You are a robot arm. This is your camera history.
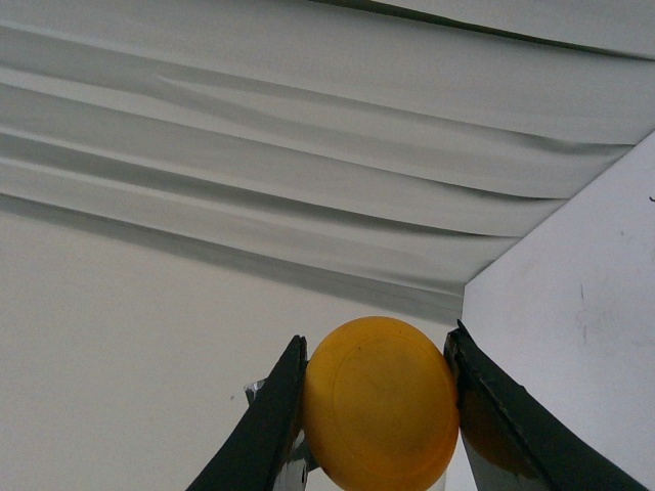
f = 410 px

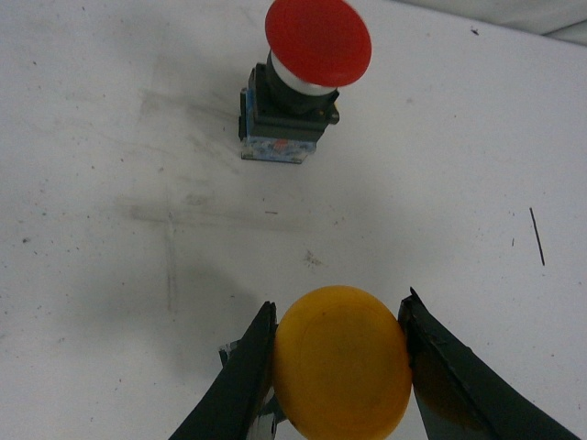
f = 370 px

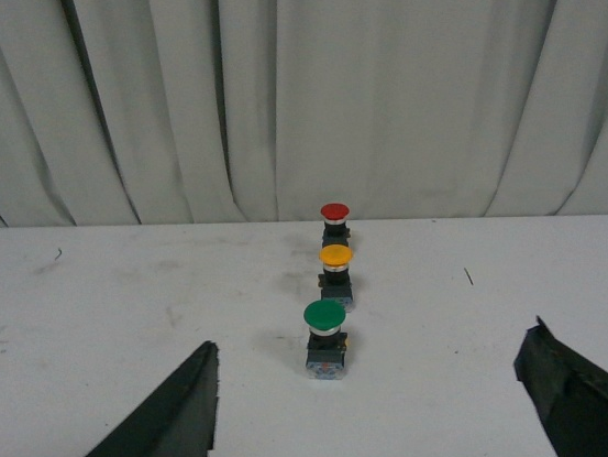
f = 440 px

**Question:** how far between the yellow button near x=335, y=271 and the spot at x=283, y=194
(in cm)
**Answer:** 22.7 cm.

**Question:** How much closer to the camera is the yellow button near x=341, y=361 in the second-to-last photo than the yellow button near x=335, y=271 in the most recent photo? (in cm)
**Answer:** 39.8 cm.

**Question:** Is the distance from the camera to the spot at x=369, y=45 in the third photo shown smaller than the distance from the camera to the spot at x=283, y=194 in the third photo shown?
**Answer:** Yes.

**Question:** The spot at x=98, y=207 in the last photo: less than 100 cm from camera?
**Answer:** Yes.

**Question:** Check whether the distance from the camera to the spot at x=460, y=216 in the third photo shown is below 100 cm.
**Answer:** Yes.

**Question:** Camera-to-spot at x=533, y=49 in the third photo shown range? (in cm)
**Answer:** 56.6 cm.

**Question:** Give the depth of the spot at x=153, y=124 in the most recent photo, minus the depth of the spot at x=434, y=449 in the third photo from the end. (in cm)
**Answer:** 54.1 cm.

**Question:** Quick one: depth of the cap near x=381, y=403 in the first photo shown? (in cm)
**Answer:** 8.3 cm.

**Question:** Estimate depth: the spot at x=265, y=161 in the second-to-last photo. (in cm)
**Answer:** 18.7 cm.

